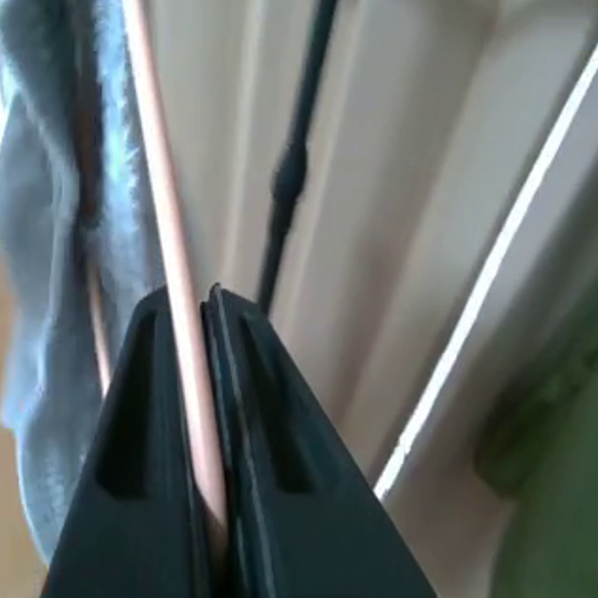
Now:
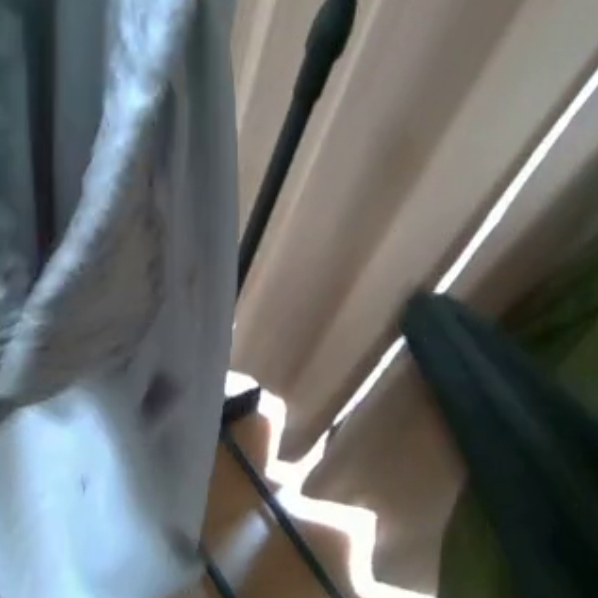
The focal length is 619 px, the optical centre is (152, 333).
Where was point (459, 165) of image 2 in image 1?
[431, 267]
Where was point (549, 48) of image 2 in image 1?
[485, 166]
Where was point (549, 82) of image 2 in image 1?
[493, 192]
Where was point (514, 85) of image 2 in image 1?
[463, 198]
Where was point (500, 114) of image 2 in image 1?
[457, 222]
